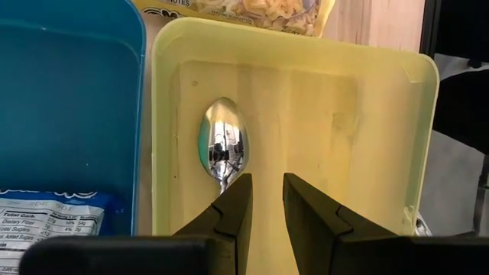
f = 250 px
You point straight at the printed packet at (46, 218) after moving 13 centimeters to the left and 4 centimeters down.
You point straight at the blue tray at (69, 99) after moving 13 centimeters to the left and 2 centimeters up.
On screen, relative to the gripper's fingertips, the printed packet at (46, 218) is lower.
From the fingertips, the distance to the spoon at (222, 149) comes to 7 centimeters.
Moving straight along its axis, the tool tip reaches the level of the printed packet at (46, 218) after 2 centimeters.
